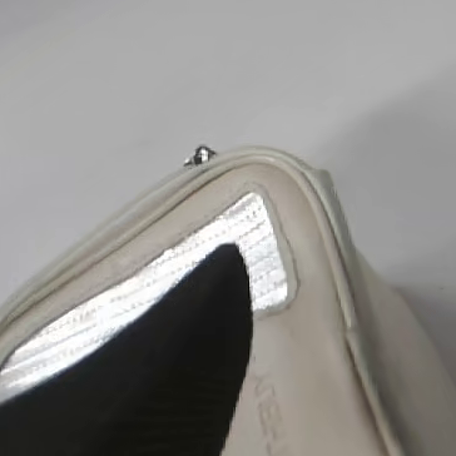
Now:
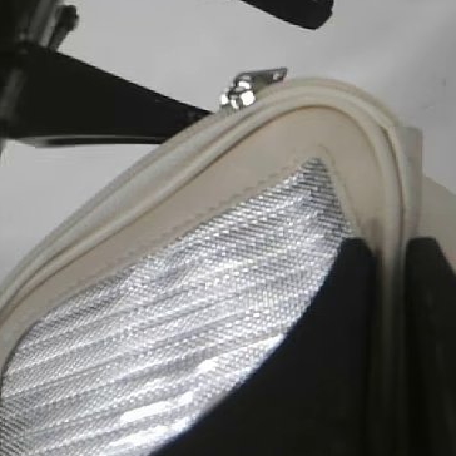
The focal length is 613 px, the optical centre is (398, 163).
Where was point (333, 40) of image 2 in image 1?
[265, 124]
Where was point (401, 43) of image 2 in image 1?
[323, 126]
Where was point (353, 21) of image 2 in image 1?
[283, 110]
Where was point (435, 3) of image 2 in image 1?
[350, 95]
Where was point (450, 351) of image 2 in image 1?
on the gripper
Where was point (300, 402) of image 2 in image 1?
on the gripper
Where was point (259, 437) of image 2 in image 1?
on the gripper
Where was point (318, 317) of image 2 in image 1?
on the gripper
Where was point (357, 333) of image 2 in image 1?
on the gripper
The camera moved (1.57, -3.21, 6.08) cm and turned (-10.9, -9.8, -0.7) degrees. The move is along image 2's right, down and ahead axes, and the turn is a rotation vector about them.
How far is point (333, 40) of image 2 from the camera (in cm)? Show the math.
In image 1: (265, 124)
Lens distortion: small
Corrected for the turn = (265, 124) rotated by (10.9, 9.8, 0.7) degrees = (371, 5)
Shift in x = 371 - 333 = 38 px
Pixels from centre = 371 - 398 = -27 px
Depth = (focal length * move right - pixels from centre * move ahead) / shift = (613 * 1.57 - (-27) * 6.08) / 38 = (962.41 - (-164.16)) / 38 = 1126.57 / 38 = 29.6 cm
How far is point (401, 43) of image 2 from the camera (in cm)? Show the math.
In image 1: (323, 126)
Lens distortion: small
Corrected for the turn = (323, 126) rotated by (10.9, 9.8, 0.7) degrees = (429, 6)
Shift in y = 6 - 43 = -37 px
Pixels from centre = 6 - 163 = -157 px
Depth = (focal length * move down - pixels from centre * move ahead) / shift = (613 * (-3.21) - (-157) * 6.08) / (-37) = (-1967.73 - (-954.56)) / (-37) = -1013.17 / (-37) = 27.4 cm
